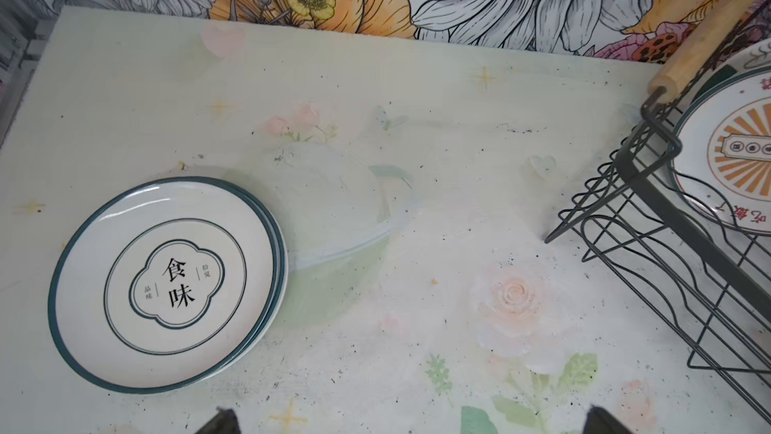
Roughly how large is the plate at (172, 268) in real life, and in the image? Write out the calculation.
True size ≈ 18.0 cm
Edges: (134, 188), (198, 379)
Size in pixels = √((198 - 134)² + (379 - 188)²) = 201 px
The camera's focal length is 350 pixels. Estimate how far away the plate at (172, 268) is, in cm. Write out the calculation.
Depth = focal length × true size / size in pixels = 350 × 18.0 / 201 = 31.3 cm
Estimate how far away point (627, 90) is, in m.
0.482
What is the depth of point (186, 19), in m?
0.437
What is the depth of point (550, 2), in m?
0.433
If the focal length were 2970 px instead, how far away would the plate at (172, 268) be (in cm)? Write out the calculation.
Depth = focal length × true size / size in pixels = 2970 × 18.0 / 201 = 266.0 cm
